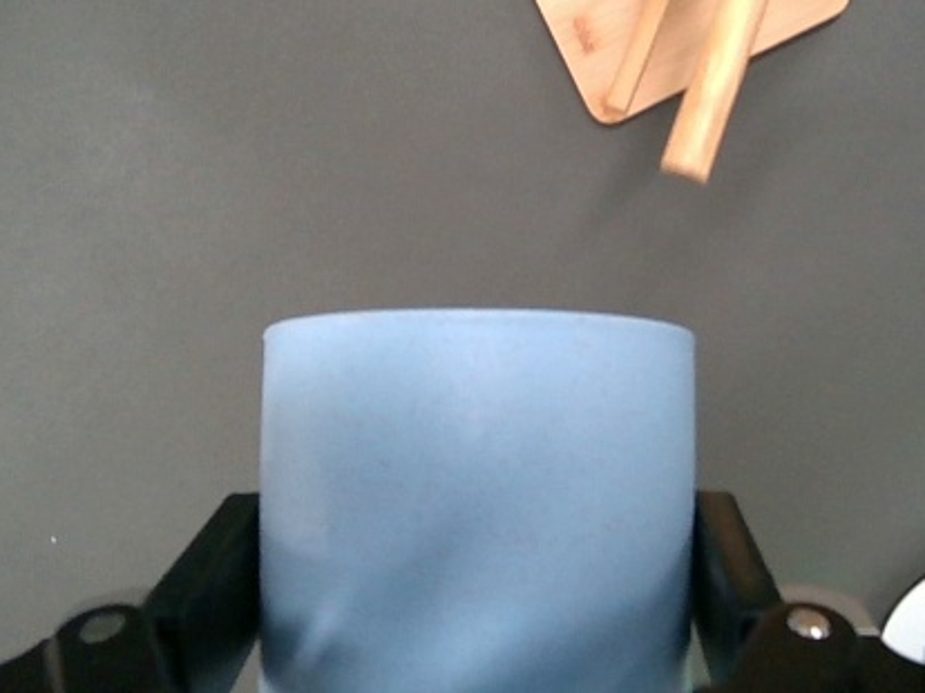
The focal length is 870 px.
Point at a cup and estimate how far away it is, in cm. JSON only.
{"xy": [477, 472], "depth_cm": 11.2}
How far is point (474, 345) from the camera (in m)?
0.113
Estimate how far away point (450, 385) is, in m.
0.113
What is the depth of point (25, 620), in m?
0.588
